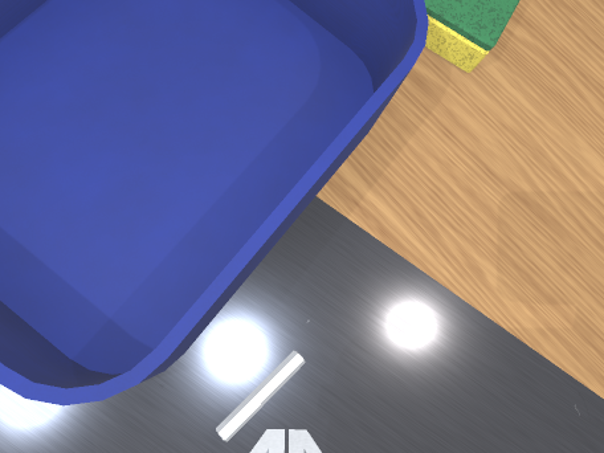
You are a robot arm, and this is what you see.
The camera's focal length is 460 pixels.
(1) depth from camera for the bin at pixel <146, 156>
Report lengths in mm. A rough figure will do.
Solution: 242 millimetres
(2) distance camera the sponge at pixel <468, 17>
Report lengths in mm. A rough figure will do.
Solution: 264 millimetres
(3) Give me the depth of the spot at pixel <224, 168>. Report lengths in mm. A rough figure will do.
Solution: 247 millimetres
